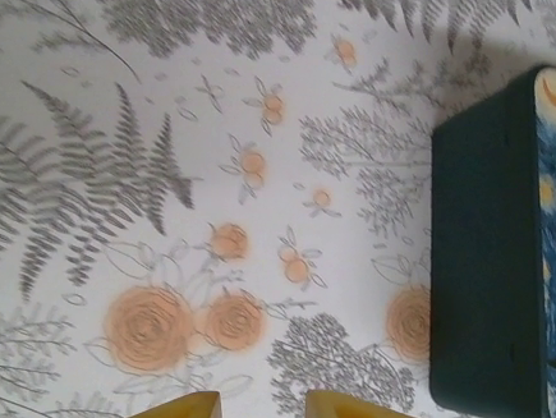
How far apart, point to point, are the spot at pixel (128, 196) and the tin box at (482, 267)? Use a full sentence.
The Euclidean distance from the spot at pixel (128, 196) to the tin box at (482, 267) measures 7.0 inches.
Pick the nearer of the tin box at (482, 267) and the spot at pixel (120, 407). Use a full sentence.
Comparing the tin box at (482, 267) with the spot at pixel (120, 407), the nearer to the camera is the spot at pixel (120, 407).
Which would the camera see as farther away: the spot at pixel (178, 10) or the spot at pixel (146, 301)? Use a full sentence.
Out of the spot at pixel (178, 10) and the spot at pixel (146, 301), the one further from the camera is the spot at pixel (178, 10).
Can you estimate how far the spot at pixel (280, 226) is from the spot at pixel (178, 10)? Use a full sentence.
The 3D distance between the spot at pixel (178, 10) and the spot at pixel (280, 226) comes to 5.0 inches.
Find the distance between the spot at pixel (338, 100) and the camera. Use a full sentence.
Seen from the camera, the spot at pixel (338, 100) lies at a depth of 11.5 inches.
